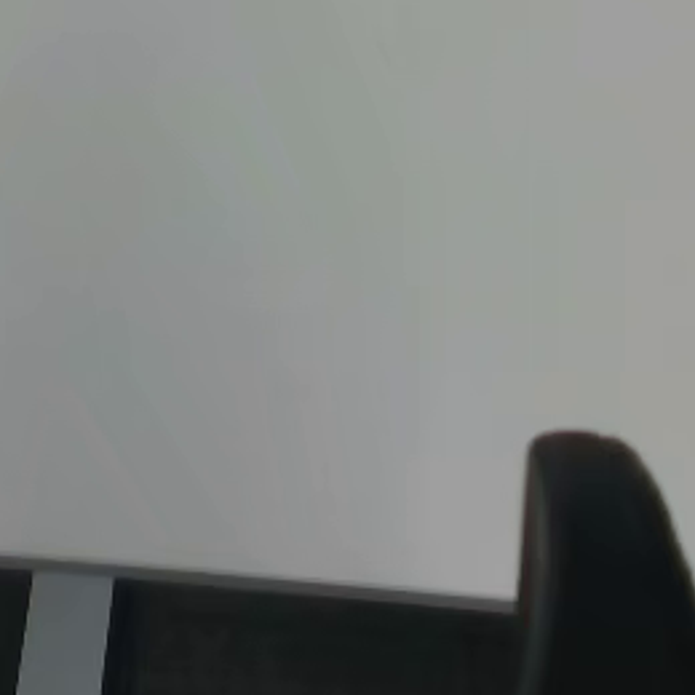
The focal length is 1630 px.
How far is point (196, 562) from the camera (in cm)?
46.7
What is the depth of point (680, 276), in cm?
50.4
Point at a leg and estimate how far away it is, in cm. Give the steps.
Location: (60, 682)
Edges: (18, 682), (101, 692)
Size in the image = √((101 - 18)² + (692 - 682)²) = 84 px
Actual size ≈ 6.2 cm
Depth = focal length · actual size / size in the image = 1630 · 6.2 / 84 = 120.3 cm
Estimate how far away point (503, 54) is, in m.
0.54
